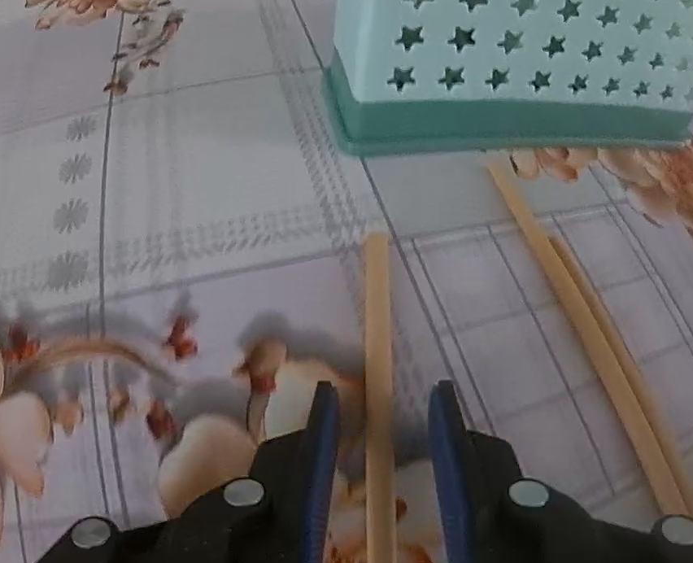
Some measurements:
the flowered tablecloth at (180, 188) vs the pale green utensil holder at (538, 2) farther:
flowered tablecloth
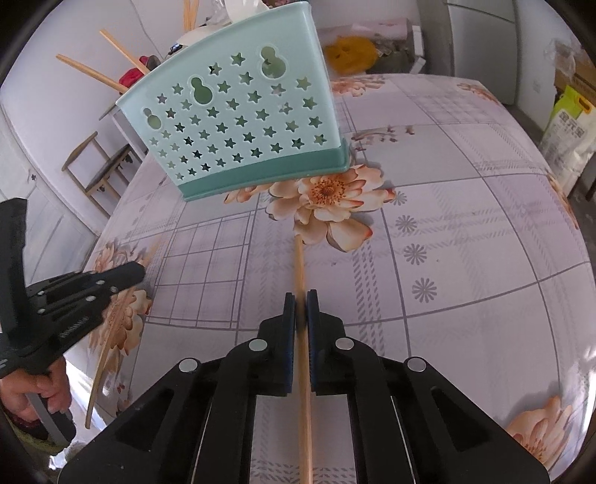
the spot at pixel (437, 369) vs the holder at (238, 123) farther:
holder at (238, 123)
